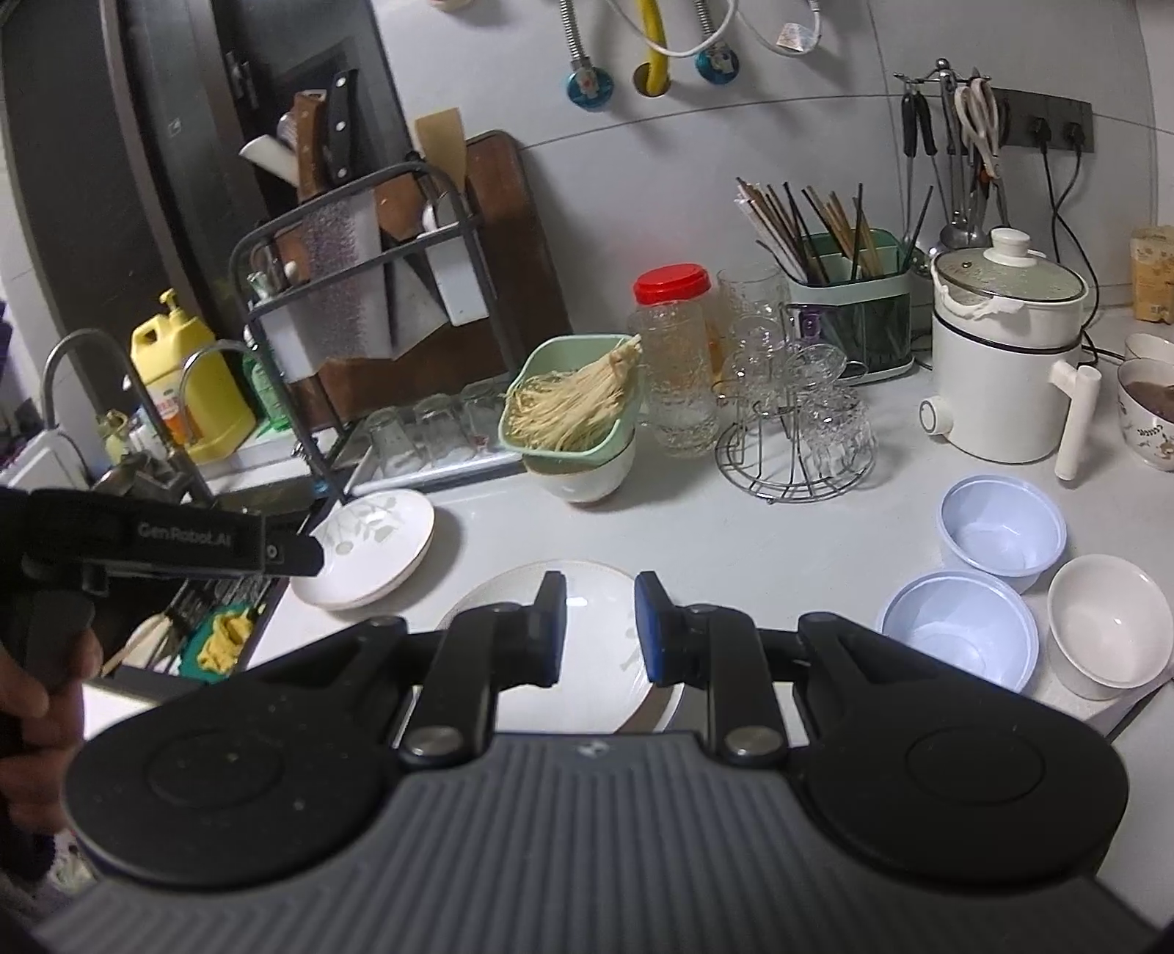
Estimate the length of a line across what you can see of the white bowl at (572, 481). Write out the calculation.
Physical span ~ 8.9 cm
Edge pixels: (538, 483), (631, 466)
Span in pixels = sqrt((631 - 538)**2 + (483 - 466)**2) = 95 px
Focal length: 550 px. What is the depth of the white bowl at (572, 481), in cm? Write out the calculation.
Depth = focal length * physical span / span in pixels = 550 * 8.9 / 95 = 51.5 cm
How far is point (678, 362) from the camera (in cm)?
52.8
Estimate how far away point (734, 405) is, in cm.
60.0
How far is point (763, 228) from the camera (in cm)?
53.0
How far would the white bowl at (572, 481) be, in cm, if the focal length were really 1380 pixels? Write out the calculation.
Depth = focal length * physical span / span in pixels = 1380 * 8.9 / 95 = 129.3 cm
